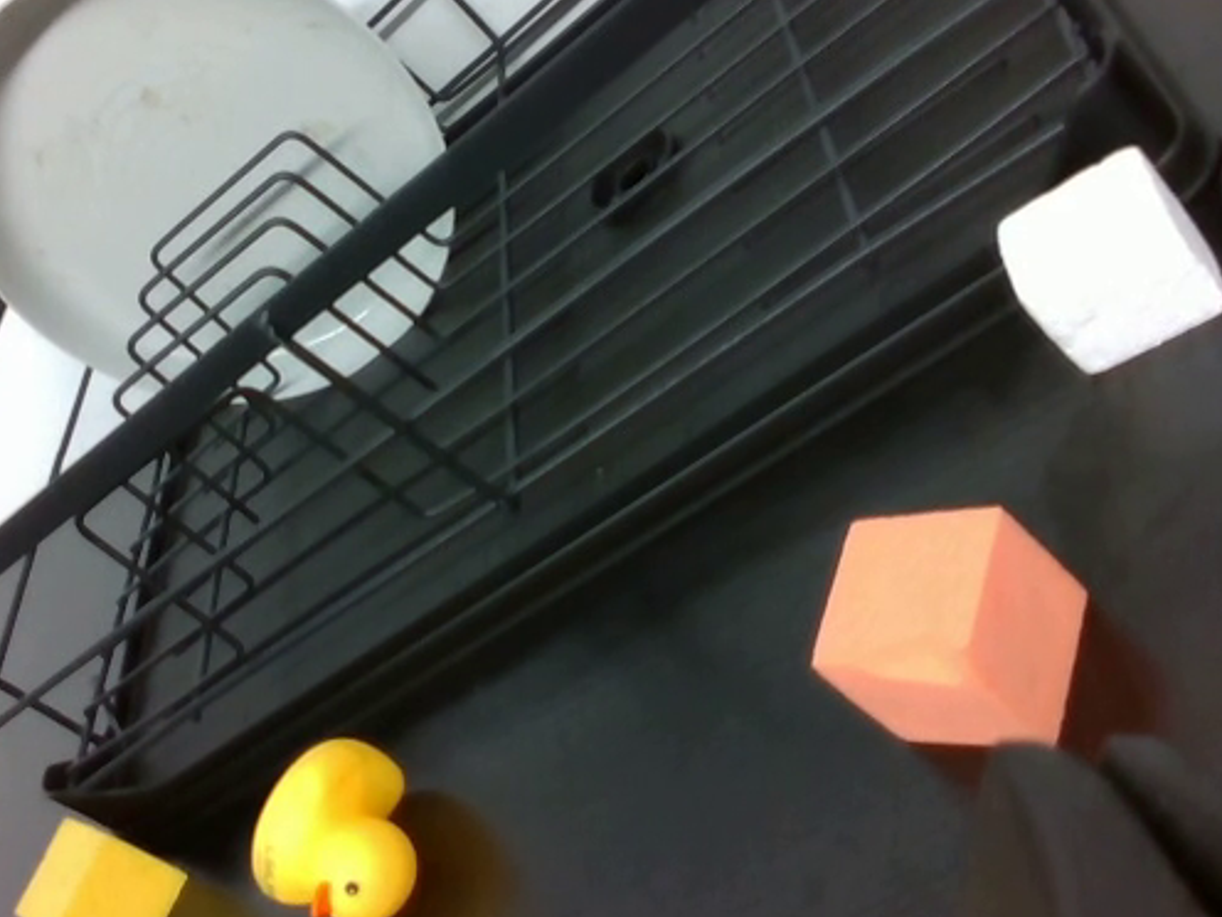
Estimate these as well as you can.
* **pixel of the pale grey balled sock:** not in frame
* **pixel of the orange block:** x=947, y=627
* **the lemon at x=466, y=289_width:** not visible
